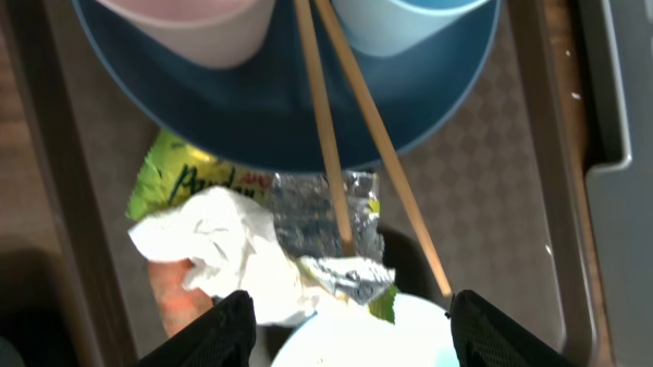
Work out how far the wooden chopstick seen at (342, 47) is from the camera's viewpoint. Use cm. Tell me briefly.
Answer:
Estimated at 17.4 cm.
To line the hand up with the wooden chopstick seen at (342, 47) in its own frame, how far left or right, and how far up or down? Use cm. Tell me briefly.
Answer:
Shift 0.4 cm to the left and 5.6 cm up.
